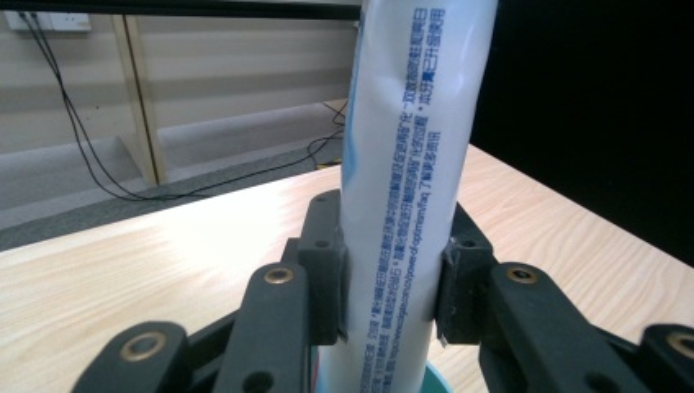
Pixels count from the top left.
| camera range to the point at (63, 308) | 25.4cm. |
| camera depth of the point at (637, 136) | 75.2cm. |
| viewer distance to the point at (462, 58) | 6.5cm. |
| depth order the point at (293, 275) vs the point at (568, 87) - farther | The point at (568, 87). |
